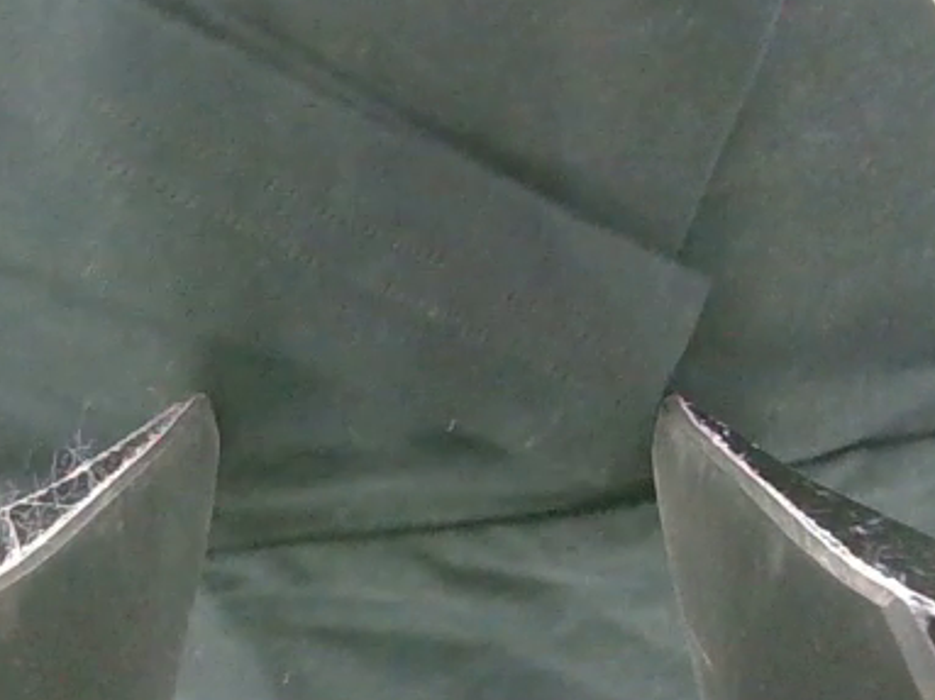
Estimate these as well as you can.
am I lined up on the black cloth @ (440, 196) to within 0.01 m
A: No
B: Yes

A: No

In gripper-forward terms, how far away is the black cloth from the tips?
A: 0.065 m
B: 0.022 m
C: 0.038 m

B: 0.022 m

